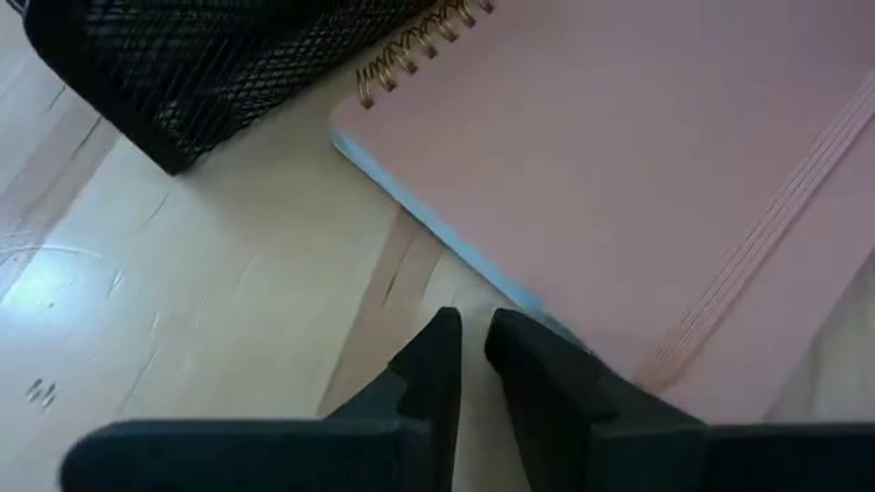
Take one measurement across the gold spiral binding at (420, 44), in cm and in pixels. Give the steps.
True size ≈ 1.1 cm
Opposite edges: (409, 29), (431, 58)
Size in the image = √((431 - 409)² + (58 - 29)²) = 36 px
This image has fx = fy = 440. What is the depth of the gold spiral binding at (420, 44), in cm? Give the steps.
Distance = focal length × true size / size in the image = 440 × 1.1 / 36 = 13.4 cm
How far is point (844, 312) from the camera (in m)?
0.10
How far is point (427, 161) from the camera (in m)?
0.12
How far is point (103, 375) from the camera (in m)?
0.10
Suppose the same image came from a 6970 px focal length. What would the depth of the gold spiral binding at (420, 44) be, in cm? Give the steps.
Distance = focal length × true size / size in the image = 6970 × 1.1 / 36 = 213.0 cm
